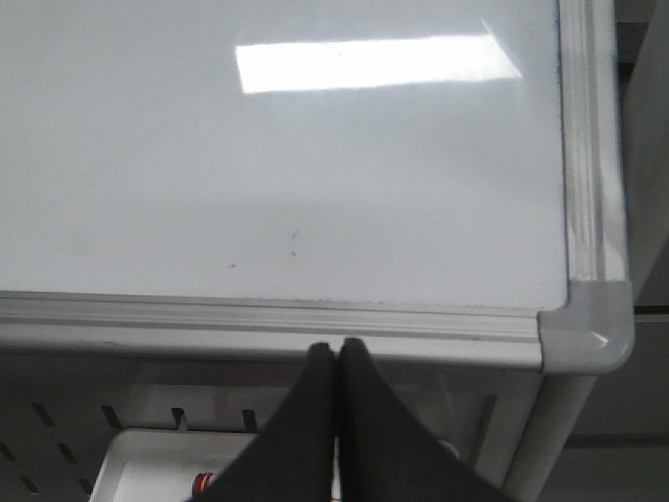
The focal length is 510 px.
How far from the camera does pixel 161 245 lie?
0.187m

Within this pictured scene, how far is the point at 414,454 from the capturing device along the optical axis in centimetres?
7.2

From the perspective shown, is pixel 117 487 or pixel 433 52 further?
pixel 117 487

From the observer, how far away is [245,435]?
0.307 meters

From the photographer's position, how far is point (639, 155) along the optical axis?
0.592 ft

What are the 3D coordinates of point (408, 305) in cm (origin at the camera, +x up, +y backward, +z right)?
(-2.3, -18.0, 2.5)

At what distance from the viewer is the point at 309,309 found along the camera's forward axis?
0.592 ft

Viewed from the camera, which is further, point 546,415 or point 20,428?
point 20,428

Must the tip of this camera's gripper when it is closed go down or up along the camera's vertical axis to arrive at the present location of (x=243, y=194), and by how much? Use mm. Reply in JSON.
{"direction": "up", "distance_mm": 49}

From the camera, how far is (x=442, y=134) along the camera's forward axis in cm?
19.2

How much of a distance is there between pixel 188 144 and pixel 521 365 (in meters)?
0.143

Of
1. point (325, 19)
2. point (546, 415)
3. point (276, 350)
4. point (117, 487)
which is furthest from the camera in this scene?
point (117, 487)

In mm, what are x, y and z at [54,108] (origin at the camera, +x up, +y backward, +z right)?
(50, -195, -107)

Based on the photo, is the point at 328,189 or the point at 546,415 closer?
the point at 328,189

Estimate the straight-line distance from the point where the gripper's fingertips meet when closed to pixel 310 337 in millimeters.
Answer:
61

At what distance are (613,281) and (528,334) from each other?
0.113ft

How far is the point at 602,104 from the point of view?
0.186 m

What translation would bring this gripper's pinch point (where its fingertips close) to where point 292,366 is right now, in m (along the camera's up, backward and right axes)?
(-0.014, -0.068, -0.017)

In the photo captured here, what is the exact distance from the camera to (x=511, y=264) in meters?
0.183

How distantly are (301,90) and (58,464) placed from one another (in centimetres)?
29.7

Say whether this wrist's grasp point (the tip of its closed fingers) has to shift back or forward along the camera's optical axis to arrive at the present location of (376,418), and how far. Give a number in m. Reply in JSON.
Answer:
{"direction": "back", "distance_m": 0.036}

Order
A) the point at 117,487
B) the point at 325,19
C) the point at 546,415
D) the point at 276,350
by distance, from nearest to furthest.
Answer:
the point at 276,350, the point at 325,19, the point at 546,415, the point at 117,487

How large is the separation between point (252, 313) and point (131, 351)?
44 mm

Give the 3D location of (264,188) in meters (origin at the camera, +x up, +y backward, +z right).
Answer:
(0.019, -0.190, -0.027)

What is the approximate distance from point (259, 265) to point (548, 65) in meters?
0.131

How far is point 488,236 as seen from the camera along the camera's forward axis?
185 millimetres
